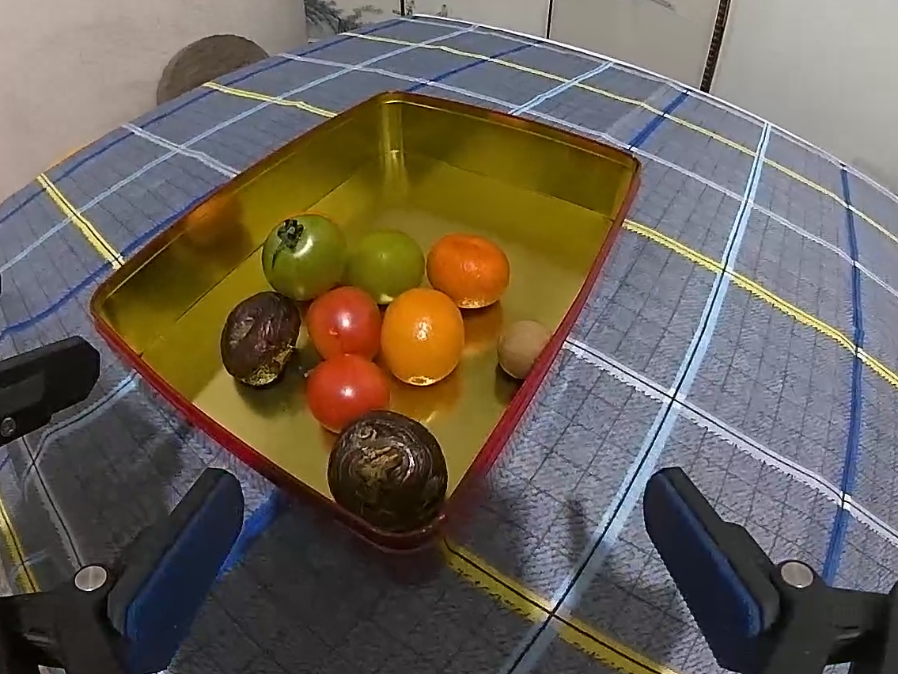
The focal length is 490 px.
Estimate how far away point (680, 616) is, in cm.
13.8
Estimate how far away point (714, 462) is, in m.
0.178
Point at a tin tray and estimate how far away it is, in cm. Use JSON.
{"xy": [573, 166], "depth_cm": 27.2}
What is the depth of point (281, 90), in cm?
43.5
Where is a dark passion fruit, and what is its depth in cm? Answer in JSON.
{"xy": [387, 466], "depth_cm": 14.6}
